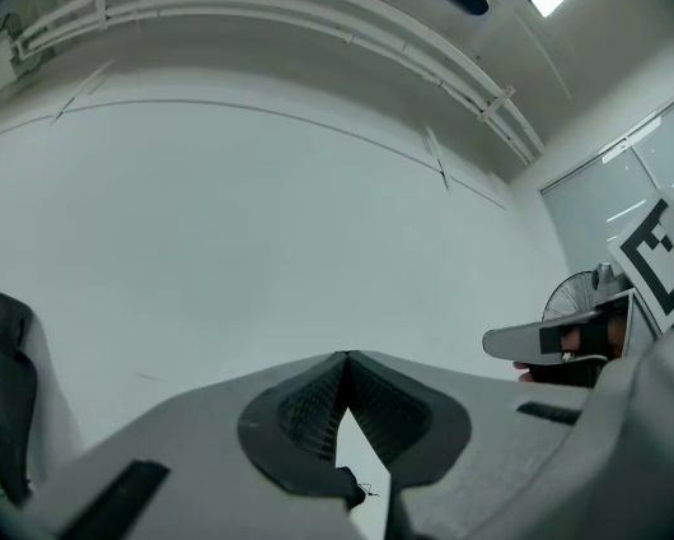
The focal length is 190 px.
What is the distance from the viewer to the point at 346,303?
0.621 metres

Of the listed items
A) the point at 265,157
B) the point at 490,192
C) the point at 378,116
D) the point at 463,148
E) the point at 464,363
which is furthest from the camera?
the point at 463,148

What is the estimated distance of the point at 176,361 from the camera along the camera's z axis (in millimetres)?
414

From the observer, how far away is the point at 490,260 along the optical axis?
99.2 centimetres

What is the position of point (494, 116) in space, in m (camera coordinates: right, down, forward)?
(1.254, -1.209, 1.002)

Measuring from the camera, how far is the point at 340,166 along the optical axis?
0.761 meters

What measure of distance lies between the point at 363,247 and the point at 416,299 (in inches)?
11.63

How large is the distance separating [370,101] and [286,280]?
1.378 metres

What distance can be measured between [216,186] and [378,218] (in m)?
0.613

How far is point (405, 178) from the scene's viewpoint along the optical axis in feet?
2.923

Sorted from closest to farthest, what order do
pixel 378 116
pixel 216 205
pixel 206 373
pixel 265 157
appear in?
pixel 206 373
pixel 216 205
pixel 265 157
pixel 378 116

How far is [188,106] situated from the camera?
0.580 meters

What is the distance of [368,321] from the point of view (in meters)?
0.632

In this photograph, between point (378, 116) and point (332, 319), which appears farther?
point (378, 116)

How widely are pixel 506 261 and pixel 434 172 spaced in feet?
2.628

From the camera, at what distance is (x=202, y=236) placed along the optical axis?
51.5cm

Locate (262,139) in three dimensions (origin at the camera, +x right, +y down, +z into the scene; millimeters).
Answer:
(-308, -529, 664)

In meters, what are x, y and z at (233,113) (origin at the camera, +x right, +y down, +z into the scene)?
(-0.467, -0.684, 0.647)

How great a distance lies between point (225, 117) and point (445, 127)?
1816mm

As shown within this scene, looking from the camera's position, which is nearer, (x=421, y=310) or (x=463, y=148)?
(x=421, y=310)

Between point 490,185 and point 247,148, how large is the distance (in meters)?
1.904

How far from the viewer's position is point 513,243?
3.916 ft

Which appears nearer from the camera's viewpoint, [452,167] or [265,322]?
[265,322]
